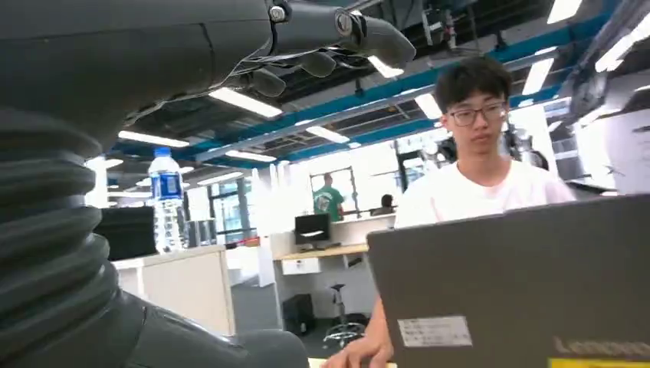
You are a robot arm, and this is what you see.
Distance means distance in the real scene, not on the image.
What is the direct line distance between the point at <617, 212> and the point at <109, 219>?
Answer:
Around 0.811 metres.
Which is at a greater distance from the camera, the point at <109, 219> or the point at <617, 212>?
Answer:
The point at <109, 219>.
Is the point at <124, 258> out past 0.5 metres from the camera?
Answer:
Yes.
